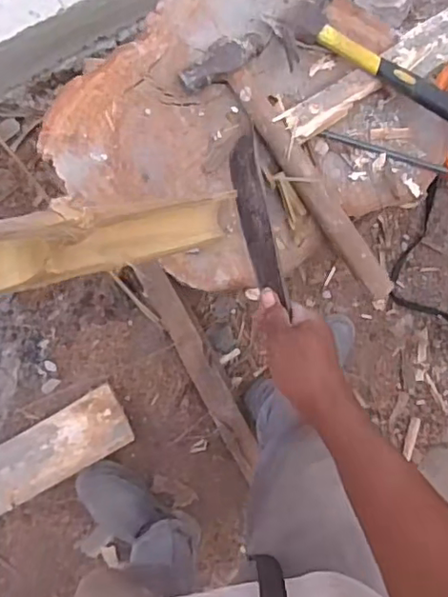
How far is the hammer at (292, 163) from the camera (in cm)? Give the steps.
Opposite edges: (187, 68), (391, 294)
Physical size across the line of sight ~ 33.9 cm
Apparent size = sqrt((391 - 187)**2 + (294 - 68)**2) = 304 px
Focal length ~ 580 px
Distance from the camera = focal length * physical size / apparent size = 580 * 33.9 / 304 = 64.7 cm
